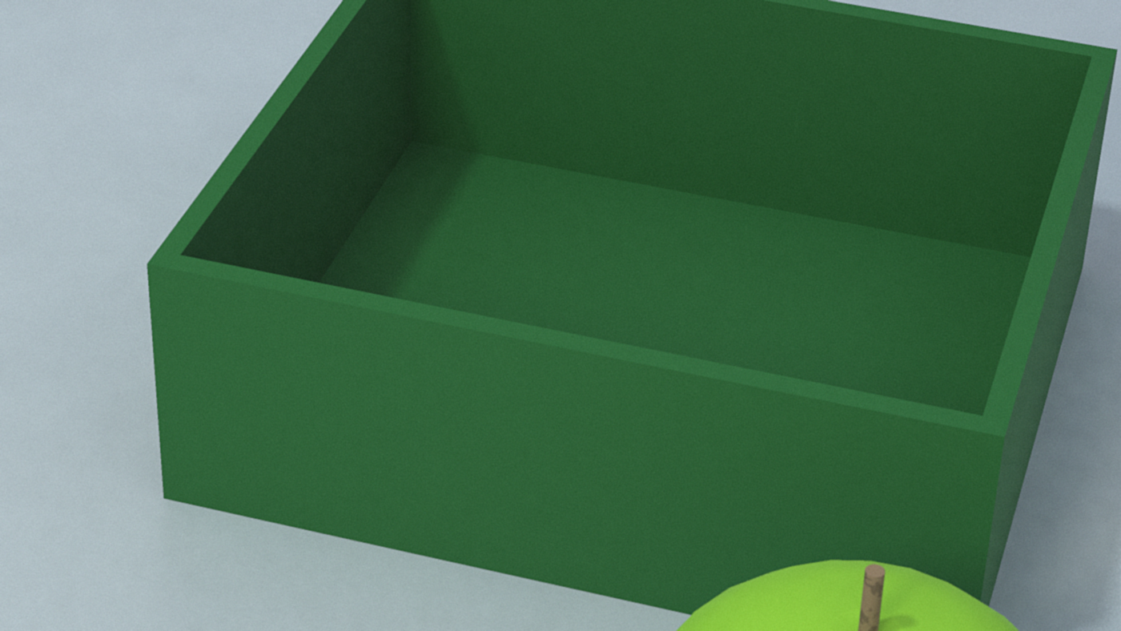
Query: Find the distance between point (801, 50) and the camera. No need to be exact. Spell it out.
Result: fifty-two centimetres
Query: What's the depth of the tray at (648, 232) in this frame? No need to be exact. Spell it out.
Result: fifty-three centimetres
Query: what depth is point (795, 73) at
No need to be exact. Spell it out.
Result: fifty-two centimetres
Query: Estimate the distance between the camera and point (946, 341). No need to be exact. Spell it out.
Result: fifty centimetres
Query: Checking: how far is point (680, 154) from my camera right now? No need to be exact. Spell it out.
Result: fifty-four centimetres
Query: Tell me how far into the scene point (315, 274) sits, measured from the camera. No need to be exact. Spell it out.
Result: fifty-one centimetres
Query: What is the distance between the camera and point (914, 187)? No need to be exact. Spell it out.
Result: fifty-three centimetres
Query: Compute the depth of point (1023, 227) in camera coordinates. No need to be exact. Spell it out.
Result: fifty-two centimetres
